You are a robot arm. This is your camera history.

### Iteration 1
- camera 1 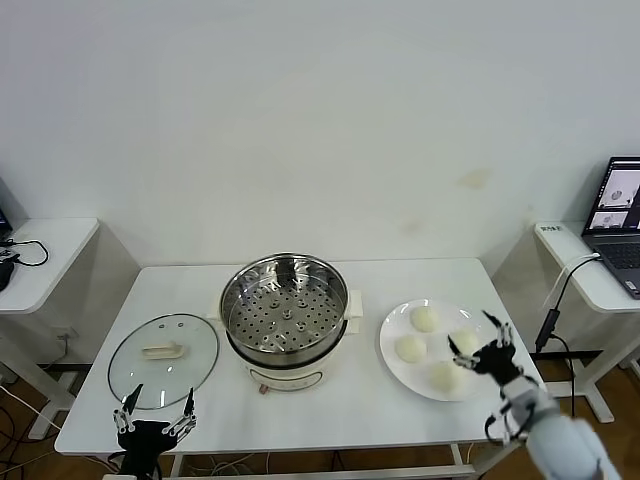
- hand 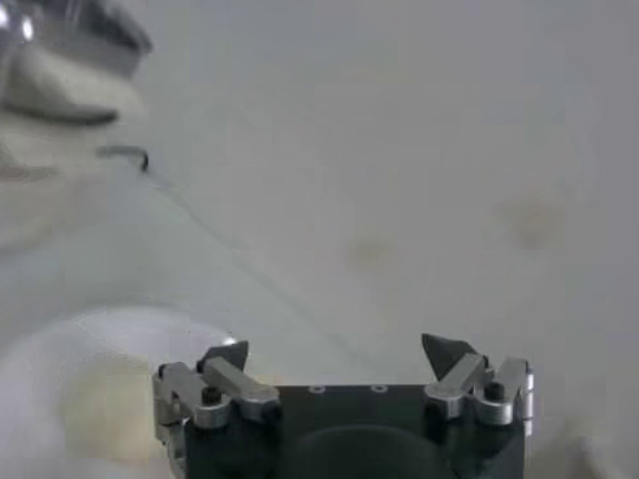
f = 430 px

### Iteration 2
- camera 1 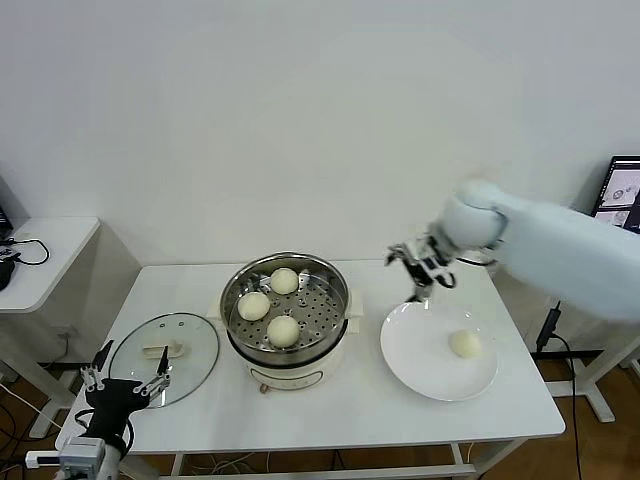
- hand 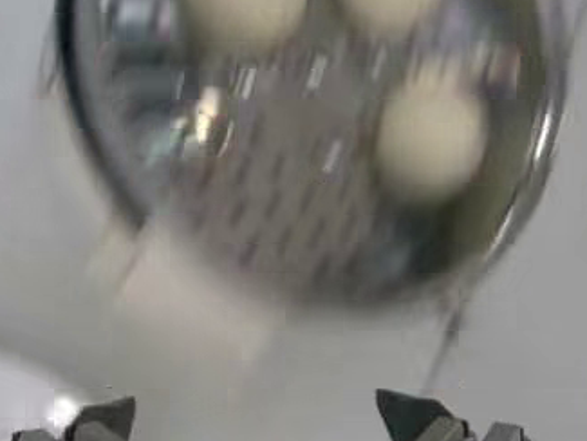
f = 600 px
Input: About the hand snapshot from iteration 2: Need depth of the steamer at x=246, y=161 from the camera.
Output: approx. 35.3 centimetres
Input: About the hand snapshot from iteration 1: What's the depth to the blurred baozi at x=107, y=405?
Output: approx. 33.4 centimetres
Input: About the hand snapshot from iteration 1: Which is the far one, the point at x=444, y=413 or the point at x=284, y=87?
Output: the point at x=284, y=87
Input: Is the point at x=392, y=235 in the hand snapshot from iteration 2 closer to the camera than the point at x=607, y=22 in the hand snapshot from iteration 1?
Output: yes
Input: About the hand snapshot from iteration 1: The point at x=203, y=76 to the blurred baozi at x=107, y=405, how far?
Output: approx. 50.9 centimetres
